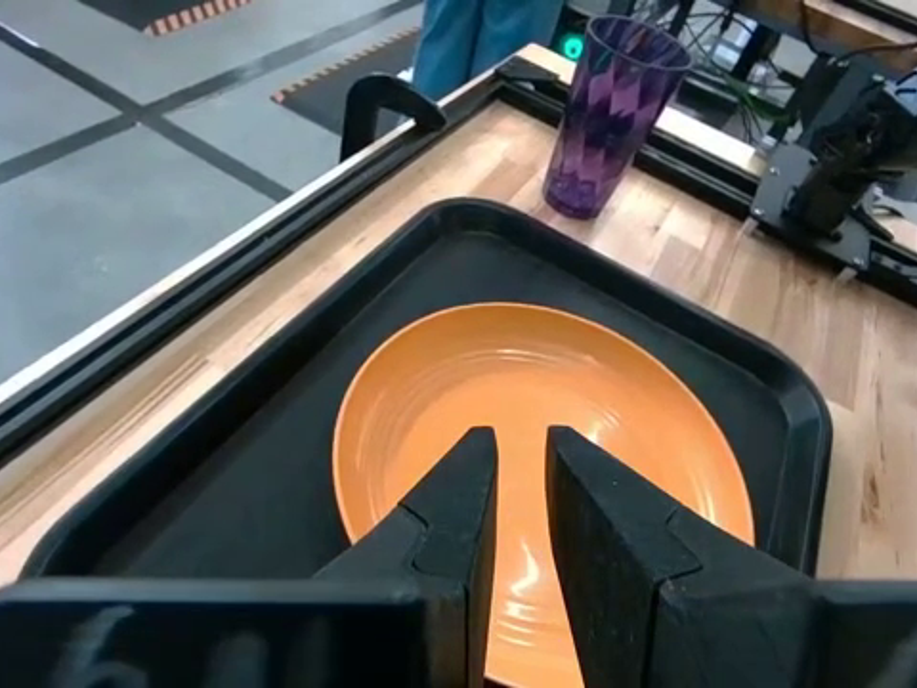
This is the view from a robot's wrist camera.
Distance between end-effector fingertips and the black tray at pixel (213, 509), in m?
It's 0.270 m.

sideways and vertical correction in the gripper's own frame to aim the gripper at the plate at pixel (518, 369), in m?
Go 0.022 m right and 0.104 m down.

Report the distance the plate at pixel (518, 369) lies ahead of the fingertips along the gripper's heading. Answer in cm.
30.3 cm in the pointing direction.

